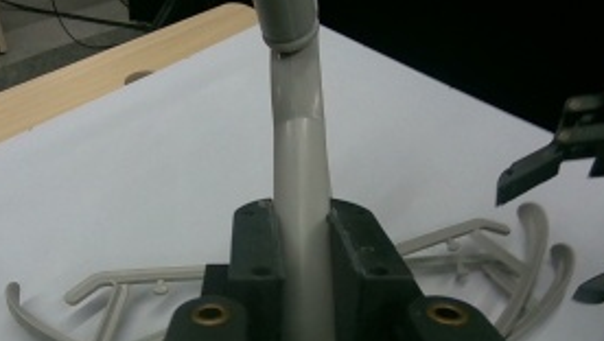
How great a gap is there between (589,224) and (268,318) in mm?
469

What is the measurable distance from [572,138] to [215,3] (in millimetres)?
1396

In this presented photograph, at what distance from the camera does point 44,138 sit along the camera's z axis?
410mm

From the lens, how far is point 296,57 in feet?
0.415

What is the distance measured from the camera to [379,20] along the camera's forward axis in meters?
1.164

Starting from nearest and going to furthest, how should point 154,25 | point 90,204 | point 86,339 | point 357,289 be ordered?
1. point 357,289
2. point 86,339
3. point 90,204
4. point 154,25

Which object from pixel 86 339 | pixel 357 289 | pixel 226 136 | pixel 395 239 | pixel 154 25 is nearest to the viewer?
pixel 357 289

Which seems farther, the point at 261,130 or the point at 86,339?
the point at 261,130

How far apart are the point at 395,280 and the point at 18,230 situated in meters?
0.346

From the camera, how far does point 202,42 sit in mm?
614

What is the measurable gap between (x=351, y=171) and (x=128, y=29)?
1.658 m

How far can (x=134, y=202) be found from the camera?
0.376 m

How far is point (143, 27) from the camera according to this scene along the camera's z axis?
1796mm

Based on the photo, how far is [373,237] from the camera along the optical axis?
0.292 ft

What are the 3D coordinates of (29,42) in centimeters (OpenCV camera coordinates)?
(-99.5, -46.9, 168.2)

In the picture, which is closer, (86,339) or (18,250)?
(86,339)

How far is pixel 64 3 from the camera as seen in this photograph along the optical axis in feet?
6.279

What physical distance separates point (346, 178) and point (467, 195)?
4.50 inches

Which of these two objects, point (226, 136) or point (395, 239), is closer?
point (395, 239)

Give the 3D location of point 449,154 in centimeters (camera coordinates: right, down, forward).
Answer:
(14.8, -1.6, 49.9)

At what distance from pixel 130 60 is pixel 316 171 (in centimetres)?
51.3

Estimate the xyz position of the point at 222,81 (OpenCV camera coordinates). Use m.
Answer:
(-0.089, -0.097, 0.524)

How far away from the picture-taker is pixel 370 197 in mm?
431
